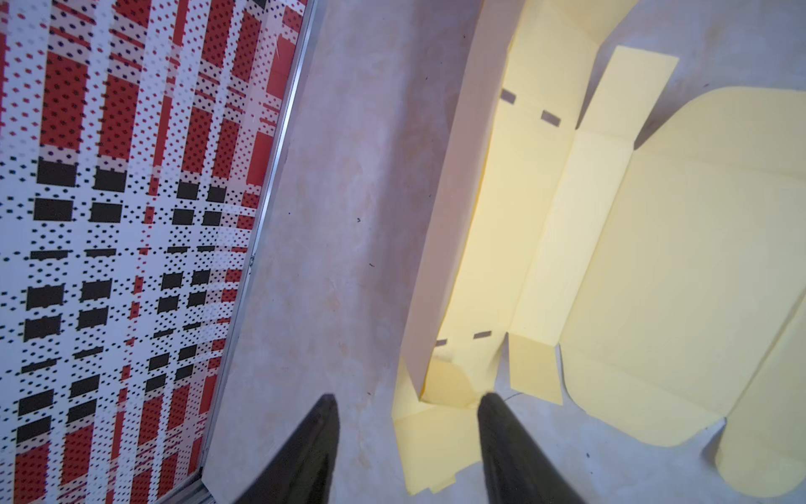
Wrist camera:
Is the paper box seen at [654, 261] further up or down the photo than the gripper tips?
In the photo, the paper box seen at [654, 261] appears further up.

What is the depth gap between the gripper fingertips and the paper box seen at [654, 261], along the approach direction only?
Looks like 10.4 centimetres.

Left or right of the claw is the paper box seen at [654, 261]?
From what I can see, right.

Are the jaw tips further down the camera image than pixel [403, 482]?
No.

